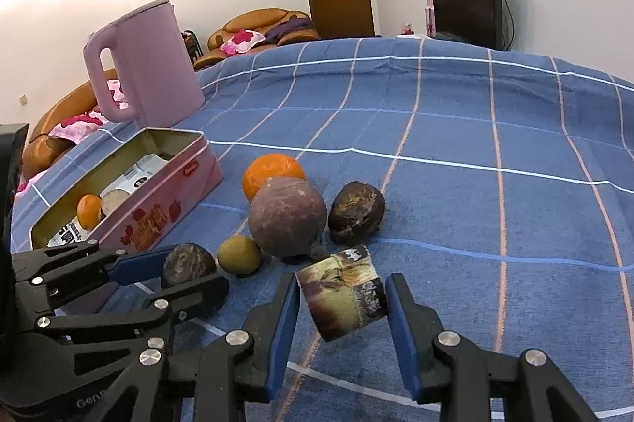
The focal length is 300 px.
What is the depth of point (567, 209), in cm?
17.1
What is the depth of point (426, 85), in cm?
32.6
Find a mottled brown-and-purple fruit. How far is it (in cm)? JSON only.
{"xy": [287, 217], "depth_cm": 15.4}
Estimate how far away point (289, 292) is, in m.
0.103
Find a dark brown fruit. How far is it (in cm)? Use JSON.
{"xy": [187, 263], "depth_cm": 15.4}
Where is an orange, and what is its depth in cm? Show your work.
Pixel: (276, 165)
Opposite edges: (242, 184), (297, 162)
Apparent size = √((297 - 242)² + (184 - 162)²) = 59 px
True size ≈ 4.4 cm
Depth = focal length · true size / apparent size = 300 · 4.4 / 59 = 22.4 cm
